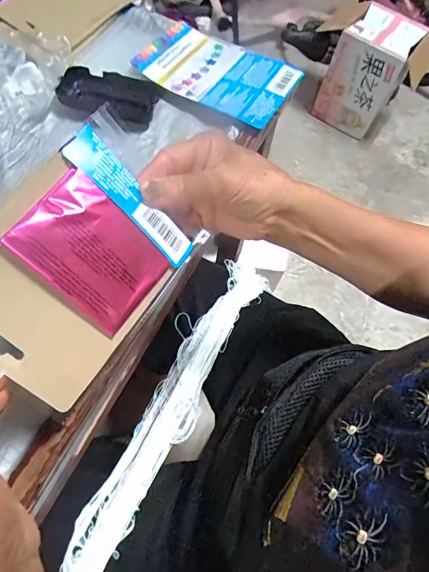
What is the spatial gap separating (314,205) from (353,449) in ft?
0.613

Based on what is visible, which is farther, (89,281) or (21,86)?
(21,86)

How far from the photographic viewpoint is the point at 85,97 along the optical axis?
17.84 inches

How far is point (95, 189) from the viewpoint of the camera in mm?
260

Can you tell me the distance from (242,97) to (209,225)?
20.2 cm

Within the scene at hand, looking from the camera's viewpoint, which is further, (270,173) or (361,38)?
(361,38)

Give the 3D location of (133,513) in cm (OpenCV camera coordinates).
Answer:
(-9.2, 25.8, 44.3)

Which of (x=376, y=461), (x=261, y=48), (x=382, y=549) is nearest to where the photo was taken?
(x=382, y=549)

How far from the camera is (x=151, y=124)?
451 mm

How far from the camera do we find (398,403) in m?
0.249

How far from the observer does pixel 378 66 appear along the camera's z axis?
1313mm

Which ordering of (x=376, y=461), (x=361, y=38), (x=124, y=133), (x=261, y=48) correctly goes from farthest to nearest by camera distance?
(x=261, y=48), (x=361, y=38), (x=124, y=133), (x=376, y=461)

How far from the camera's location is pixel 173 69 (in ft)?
1.556

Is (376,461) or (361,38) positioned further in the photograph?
(361,38)

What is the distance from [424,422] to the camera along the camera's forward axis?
0.754 feet

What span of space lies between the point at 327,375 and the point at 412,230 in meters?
0.159

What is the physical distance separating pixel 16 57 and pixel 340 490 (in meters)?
0.552

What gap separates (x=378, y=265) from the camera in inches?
14.14

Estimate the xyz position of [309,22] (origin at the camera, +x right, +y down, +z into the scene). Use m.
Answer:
(0.387, -1.068, 1.584)

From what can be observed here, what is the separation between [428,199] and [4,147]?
1.474 meters

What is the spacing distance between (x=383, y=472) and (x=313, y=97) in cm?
139.8

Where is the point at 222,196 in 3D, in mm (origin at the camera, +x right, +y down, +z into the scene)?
(6, -68, 298)

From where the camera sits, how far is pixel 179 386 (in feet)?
1.631
